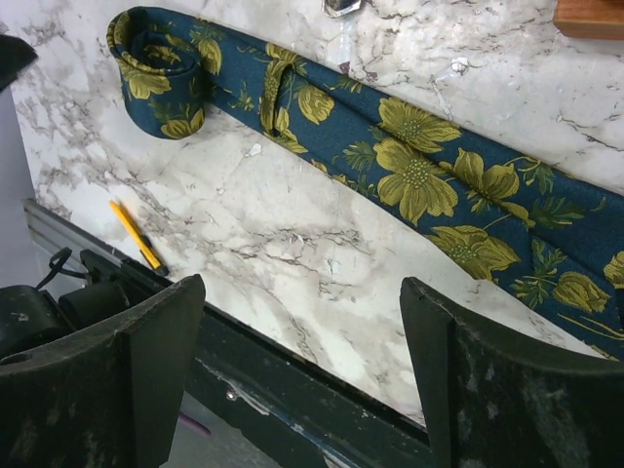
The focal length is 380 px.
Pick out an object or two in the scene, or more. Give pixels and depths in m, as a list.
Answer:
- small coil (157, 73): 0.226 m

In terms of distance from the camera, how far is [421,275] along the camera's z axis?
217 millimetres

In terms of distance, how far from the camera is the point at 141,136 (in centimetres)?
34.5

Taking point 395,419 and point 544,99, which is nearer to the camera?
point 544,99

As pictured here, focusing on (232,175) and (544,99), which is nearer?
(544,99)

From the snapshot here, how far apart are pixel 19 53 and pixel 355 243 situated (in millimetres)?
218

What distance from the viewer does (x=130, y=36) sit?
0.25 m

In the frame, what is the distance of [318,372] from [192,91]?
0.22 m

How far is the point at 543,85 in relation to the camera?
157 millimetres

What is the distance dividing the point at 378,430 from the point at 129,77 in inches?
11.37

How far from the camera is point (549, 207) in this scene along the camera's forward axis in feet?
0.53

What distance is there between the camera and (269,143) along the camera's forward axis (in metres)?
0.26

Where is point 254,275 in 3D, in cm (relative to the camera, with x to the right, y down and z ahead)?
(-4.8, 3.1, 30.6)

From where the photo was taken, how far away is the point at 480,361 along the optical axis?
0.08 meters

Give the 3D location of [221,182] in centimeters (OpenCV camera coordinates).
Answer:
(-7.3, -4.2, 29.7)

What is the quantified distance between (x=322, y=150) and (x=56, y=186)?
448 millimetres

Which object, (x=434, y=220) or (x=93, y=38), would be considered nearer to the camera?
(x=434, y=220)

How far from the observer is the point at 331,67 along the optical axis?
21.3 cm
